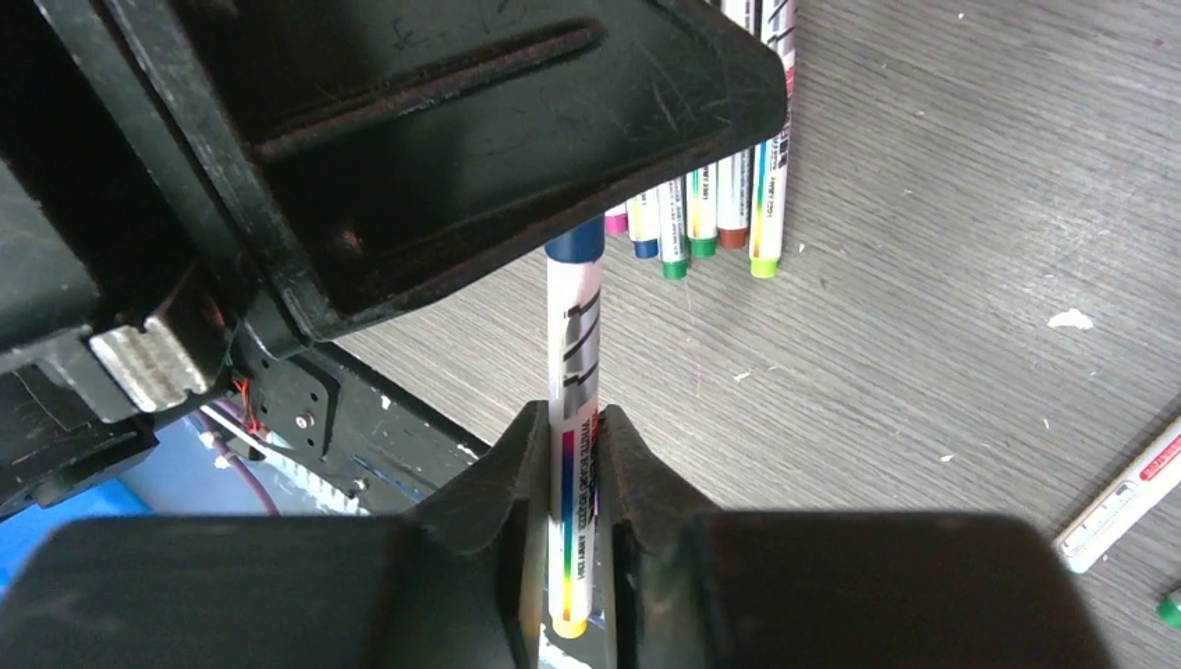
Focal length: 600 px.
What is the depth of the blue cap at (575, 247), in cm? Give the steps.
Physical size ≈ 1.1 cm
Endpoints: (553, 259), (603, 234)
Apparent size = √((603 - 553)² + (259 - 234)²) = 56 px
Distance = focal length · physical size / apparent size = 600 · 1.1 / 56 = 11.8 cm
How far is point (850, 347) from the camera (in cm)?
21.8
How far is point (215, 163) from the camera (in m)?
0.061
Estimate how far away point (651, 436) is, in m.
0.275
